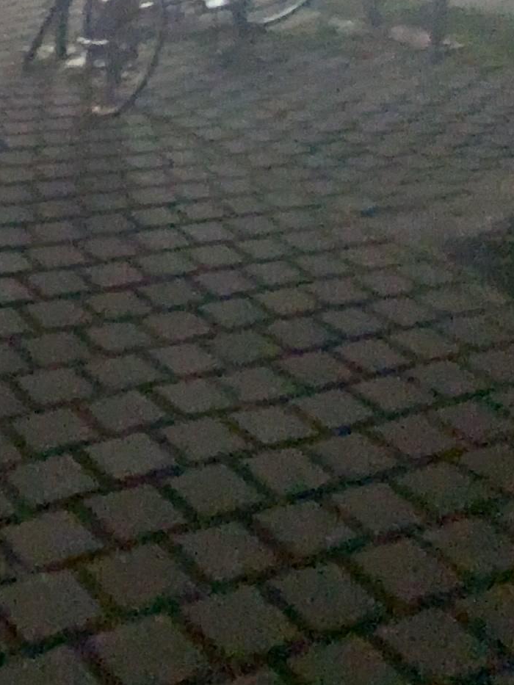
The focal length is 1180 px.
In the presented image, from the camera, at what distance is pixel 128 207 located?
14.1 feet

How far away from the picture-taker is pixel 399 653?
224cm

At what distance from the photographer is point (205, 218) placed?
4263 millimetres

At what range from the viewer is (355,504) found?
8.75ft

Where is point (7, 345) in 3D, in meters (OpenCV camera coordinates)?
(-0.68, 0.01, 3.21)

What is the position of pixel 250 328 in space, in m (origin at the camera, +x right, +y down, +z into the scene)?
(-0.02, -0.04, 3.46)

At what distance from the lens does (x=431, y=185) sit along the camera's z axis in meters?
4.70

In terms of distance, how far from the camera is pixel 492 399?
3.18 m

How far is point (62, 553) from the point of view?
238cm

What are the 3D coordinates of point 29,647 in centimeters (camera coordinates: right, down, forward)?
(-40, 54, 211)

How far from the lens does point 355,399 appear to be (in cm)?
312

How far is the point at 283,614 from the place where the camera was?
229 centimetres
